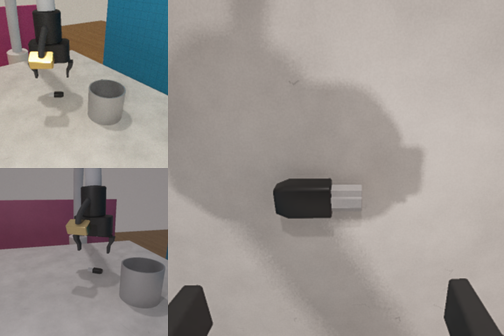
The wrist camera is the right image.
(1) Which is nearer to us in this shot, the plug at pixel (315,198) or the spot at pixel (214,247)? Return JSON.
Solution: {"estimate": "plug at pixel (315,198)"}
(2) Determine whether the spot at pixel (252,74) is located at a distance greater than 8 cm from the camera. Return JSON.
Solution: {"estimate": true}
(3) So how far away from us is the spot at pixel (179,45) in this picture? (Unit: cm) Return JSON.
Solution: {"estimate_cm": 12.7}
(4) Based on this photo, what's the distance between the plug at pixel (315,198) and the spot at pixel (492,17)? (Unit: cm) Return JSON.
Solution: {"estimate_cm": 10.9}
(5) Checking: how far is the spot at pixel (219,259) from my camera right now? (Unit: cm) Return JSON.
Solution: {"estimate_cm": 17.2}
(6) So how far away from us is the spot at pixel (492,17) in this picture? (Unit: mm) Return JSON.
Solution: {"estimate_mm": 113}
